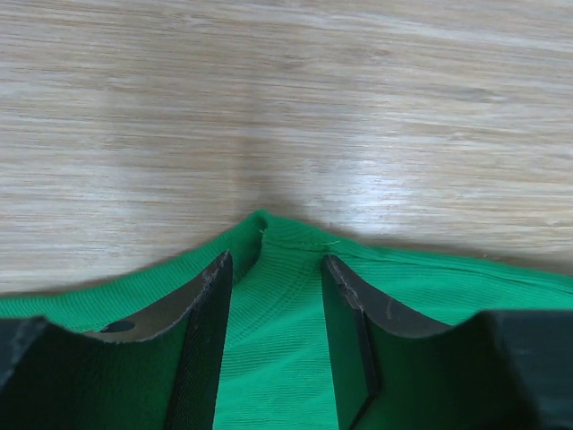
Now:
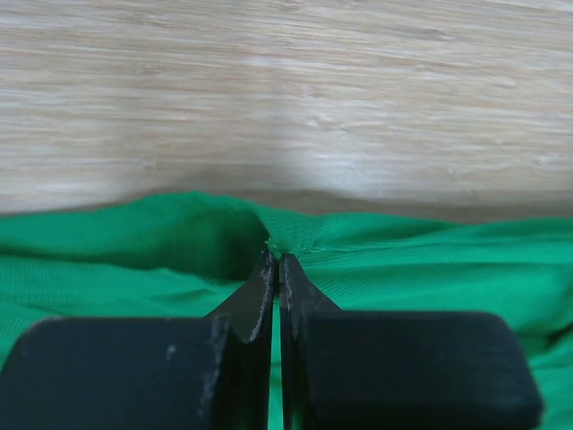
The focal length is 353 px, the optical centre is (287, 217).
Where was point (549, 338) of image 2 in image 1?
out of view
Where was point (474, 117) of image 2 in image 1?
[523, 194]
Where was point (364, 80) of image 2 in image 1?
[384, 151]
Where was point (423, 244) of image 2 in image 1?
hidden
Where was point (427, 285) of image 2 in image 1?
hidden
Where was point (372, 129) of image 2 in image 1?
[389, 209]
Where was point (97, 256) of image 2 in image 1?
hidden
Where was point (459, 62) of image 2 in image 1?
[510, 128]
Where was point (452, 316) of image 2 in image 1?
on the gripper
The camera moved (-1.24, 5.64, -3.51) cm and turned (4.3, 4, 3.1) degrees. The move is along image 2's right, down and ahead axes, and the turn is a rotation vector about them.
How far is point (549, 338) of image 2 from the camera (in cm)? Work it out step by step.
Match in image 1: out of view, so can't triangulate
Estimated depth ≈ 26.0 cm
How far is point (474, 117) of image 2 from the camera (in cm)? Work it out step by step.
Match in image 1: (523, 194)
Lens distortion: small
With the camera's turn undone = (523, 194) rotated by (-4.3, -4, -3.1) degrees = (487, 209)
Disparity in y = 209 - 117 = 92 px
Pixels from centre = 209 - 217 = -8 px
Depth = (focal length * move down - pixels from centre * move ahead) / disparity = (353 * 5.64 - (-8) * (-3.51)) / 92 = (1990.92 - 28.08) / 92 = 1962.84 / 92 = 21.3 cm
